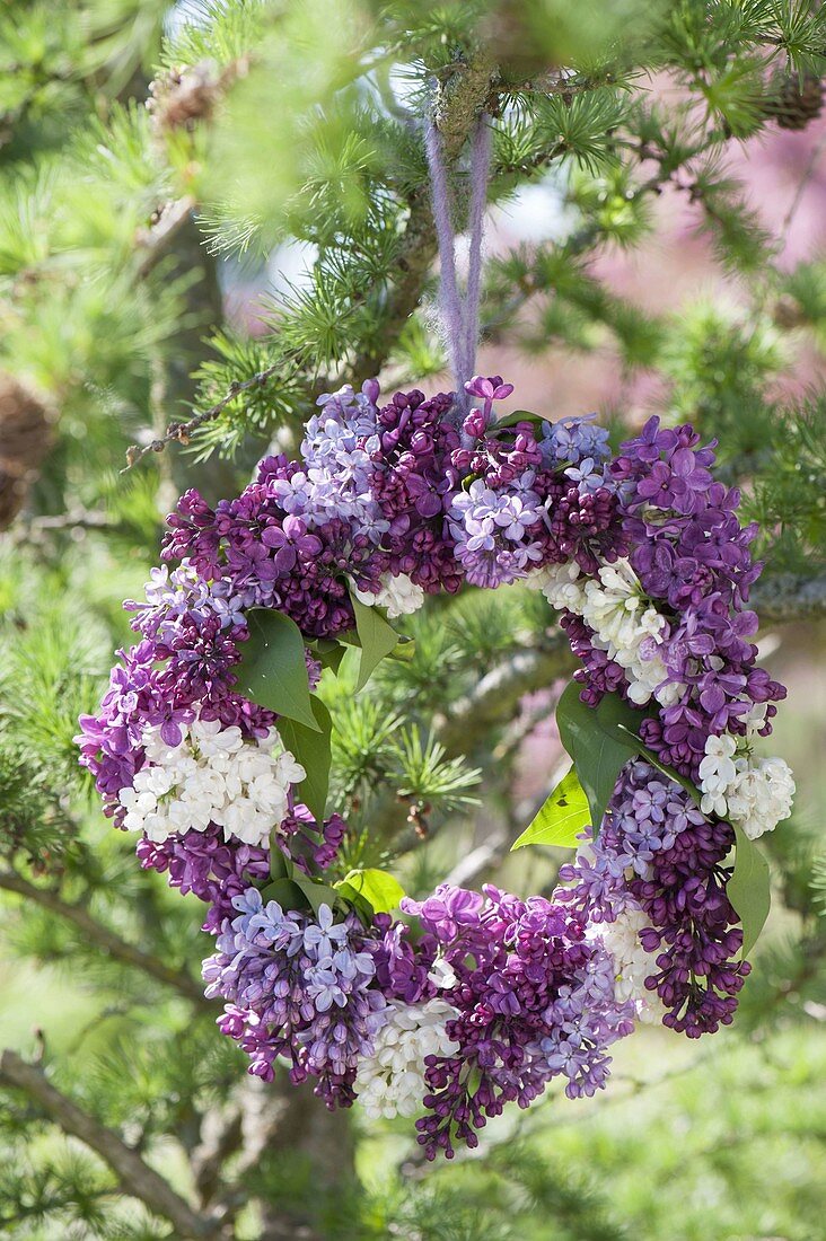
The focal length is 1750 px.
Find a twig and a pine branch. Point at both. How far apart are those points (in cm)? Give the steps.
Twig: at (199, 419), depth: about 84.4 cm
Pine branch: at (420, 219), depth: about 87.0 cm
Offset across the image: about 14.8 cm
Depth offset = 87.0 - 84.4 = 2.6 cm
Total distance = sqrt(offset across the image^2 + depth offset^2) = sqrt(14.8^2 + 2.6^2) = 15.0 cm
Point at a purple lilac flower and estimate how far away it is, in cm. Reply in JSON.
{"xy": [667, 894], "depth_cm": 75.7}
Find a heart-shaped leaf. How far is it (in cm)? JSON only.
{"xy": [598, 744], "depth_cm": 76.3}
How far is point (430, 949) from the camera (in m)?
0.793
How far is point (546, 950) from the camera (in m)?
0.783
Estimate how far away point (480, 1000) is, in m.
0.778
